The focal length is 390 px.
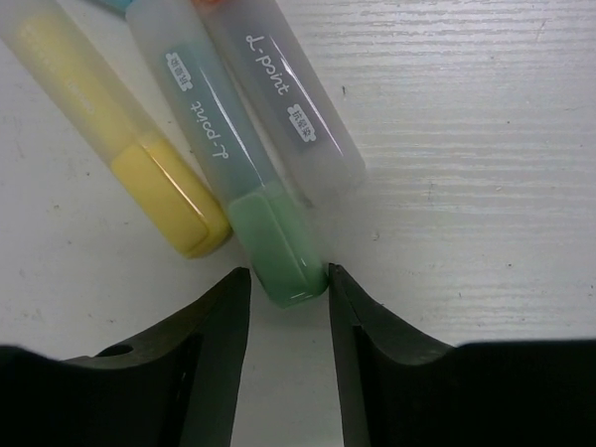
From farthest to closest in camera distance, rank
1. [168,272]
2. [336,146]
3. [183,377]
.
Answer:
[168,272]
[336,146]
[183,377]

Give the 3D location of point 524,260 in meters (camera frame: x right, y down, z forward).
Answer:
(0.083, 0.014, 0.141)

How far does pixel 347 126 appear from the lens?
5.45 inches

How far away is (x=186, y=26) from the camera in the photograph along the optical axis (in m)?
0.128

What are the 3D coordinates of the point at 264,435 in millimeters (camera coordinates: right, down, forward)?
(-15, 95, 175)

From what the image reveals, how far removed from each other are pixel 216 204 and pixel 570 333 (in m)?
0.141

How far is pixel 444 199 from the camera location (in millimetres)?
140

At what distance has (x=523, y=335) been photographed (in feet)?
0.485

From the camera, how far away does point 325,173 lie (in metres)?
0.136

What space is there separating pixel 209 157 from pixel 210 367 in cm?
7.4

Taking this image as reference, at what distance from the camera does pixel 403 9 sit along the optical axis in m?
0.127

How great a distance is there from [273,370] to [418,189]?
0.095 meters

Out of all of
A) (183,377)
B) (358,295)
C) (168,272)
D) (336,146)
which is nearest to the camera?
(183,377)

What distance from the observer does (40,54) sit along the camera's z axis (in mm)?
136

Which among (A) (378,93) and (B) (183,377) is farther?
(A) (378,93)

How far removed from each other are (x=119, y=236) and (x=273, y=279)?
7.1 centimetres

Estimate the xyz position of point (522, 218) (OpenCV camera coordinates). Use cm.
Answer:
(8.0, -0.2, 13.8)

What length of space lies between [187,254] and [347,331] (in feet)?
0.252

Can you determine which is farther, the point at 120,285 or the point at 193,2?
the point at 120,285

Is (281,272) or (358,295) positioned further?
(281,272)

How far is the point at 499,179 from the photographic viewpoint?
0.445ft

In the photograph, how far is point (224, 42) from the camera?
12.6cm

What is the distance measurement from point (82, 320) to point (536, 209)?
189 mm
